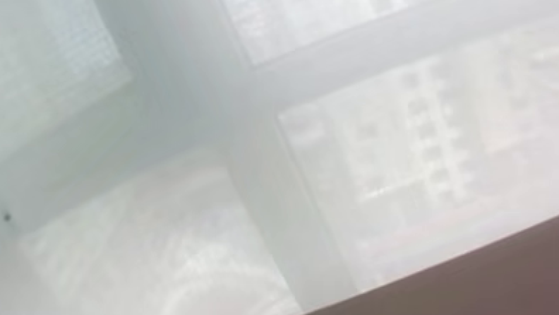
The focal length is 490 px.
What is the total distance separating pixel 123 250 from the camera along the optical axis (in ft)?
2.11

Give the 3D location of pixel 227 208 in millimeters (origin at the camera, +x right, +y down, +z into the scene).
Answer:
(-67, 65, 628)

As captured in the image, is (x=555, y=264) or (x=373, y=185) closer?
(x=555, y=264)

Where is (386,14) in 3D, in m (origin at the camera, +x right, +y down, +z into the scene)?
(0.123, -0.174, 0.560)

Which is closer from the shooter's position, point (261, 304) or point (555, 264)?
point (555, 264)

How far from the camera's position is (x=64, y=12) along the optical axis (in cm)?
53.4

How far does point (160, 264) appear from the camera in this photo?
65.1 centimetres

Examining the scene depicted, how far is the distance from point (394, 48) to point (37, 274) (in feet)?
1.94

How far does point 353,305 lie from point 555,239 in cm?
19.6

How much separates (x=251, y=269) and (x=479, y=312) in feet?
1.20

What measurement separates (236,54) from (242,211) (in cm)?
20.1

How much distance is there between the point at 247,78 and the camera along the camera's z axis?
57.9 centimetres

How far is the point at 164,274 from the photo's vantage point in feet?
2.15

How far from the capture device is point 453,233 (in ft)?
2.12

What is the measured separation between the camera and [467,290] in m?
0.38

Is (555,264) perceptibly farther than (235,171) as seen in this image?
No

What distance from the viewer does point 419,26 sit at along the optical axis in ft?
1.85

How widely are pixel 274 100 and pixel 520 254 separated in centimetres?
33.4

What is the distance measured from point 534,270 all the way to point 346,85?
1.038 feet

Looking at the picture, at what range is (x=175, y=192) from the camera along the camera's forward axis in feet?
2.03

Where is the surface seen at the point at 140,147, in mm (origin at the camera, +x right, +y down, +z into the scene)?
(-175, -16, 597)
